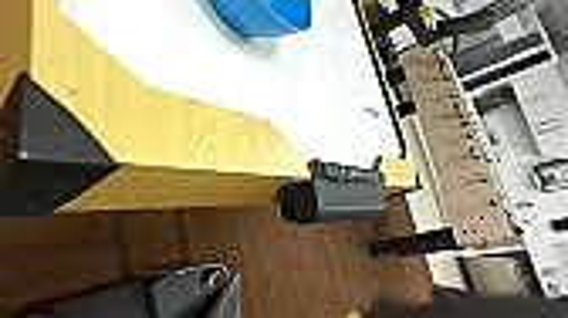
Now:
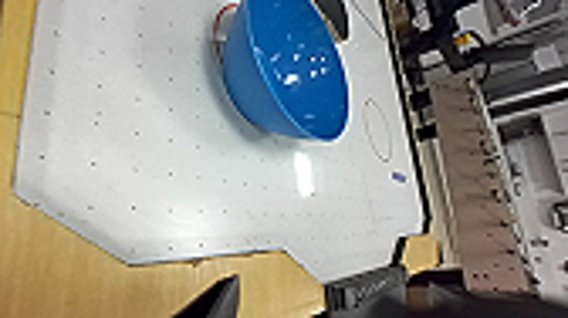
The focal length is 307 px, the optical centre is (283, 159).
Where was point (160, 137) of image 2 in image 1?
[157, 15]
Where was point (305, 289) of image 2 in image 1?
[290, 155]
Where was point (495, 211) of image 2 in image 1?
[474, 168]
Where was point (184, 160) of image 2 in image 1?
[178, 38]
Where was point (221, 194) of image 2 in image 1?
[211, 71]
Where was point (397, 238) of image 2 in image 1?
[376, 156]
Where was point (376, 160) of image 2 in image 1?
[347, 90]
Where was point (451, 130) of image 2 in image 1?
[426, 99]
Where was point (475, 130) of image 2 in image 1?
[448, 96]
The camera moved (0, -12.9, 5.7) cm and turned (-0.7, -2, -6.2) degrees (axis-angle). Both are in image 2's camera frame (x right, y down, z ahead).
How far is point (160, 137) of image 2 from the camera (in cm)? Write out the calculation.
In image 1: (157, 15)
Lens distortion: small
Corrected for the turn = (157, 15) rotated by (0.7, 2, 6.2) degrees = (185, 0)
Disparity in y = 0 − 137 = -137 px
Pixels from centre = 0 − 159 = -159 px
Depth = (focal length × move down − pixels from centre × move ahead) ÷ disparity = (307 × (-12.9) − (-159) × 5.7) ÷ (-137) = (-3960.3 − (-906.3)) ÷ (-137) = -3054 ÷ (-137) = 22.3 cm
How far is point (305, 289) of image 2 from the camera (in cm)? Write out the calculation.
In image 1: (290, 155)
Lens distortion: small
Corrected for the turn = (290, 155) rotated by (0.7, 2, 6.2) degrees = (301, 153)
Disparity in y = 153 − 289 = -136 px
Pixels from centre = 153 − 159 = -6 px
Depth = (focal length × move down − pixels from centre × move ahead) ÷ disparity = (307 × (-12.9) − (-6) × 5.7) ÷ (-136) = (-3960.3 − (-34.2)) ÷ (-136) = -3926.1 ÷ (-136) = 28.9 cm
